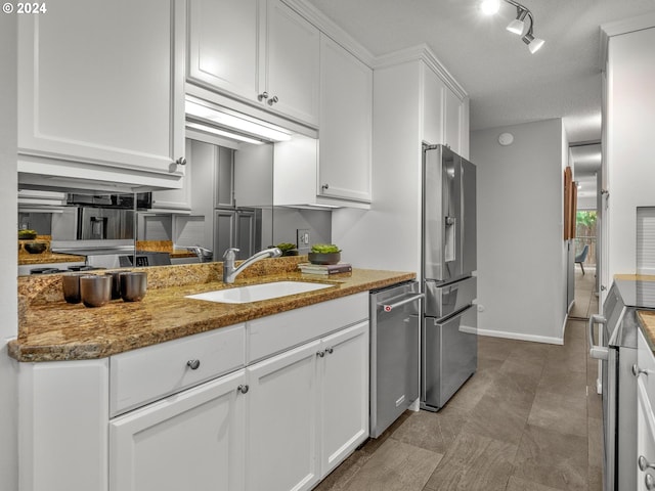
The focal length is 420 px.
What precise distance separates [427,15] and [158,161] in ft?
5.86

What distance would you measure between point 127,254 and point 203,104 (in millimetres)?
720

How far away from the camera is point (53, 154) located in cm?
126

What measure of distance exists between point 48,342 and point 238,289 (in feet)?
3.70

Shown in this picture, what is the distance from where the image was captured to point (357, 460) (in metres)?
2.12

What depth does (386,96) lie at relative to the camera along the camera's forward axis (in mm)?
2951

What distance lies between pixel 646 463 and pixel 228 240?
1.93 m

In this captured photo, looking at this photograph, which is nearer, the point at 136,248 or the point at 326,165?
the point at 136,248

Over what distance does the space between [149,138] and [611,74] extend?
271cm

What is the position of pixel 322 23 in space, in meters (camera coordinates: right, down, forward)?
(-0.03, -1.30, 2.43)

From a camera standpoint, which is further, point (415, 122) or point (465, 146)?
point (465, 146)

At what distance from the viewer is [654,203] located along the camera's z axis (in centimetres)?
248

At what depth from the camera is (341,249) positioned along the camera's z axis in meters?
3.13

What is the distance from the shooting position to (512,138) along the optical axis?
4.58 m

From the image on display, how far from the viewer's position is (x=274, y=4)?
209 centimetres

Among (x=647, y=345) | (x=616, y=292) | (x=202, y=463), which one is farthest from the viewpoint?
(x=616, y=292)

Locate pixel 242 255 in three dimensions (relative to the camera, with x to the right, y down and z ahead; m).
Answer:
(-0.49, 0.06, 2.39)

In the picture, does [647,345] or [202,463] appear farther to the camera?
[202,463]

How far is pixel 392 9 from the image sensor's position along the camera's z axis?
233 centimetres

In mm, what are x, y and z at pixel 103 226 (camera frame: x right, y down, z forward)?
(-912, -77, 1694)

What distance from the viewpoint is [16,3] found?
1107 millimetres

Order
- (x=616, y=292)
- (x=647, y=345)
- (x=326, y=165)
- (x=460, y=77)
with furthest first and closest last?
(x=460, y=77) > (x=326, y=165) > (x=616, y=292) > (x=647, y=345)

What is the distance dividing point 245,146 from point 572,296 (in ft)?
19.5
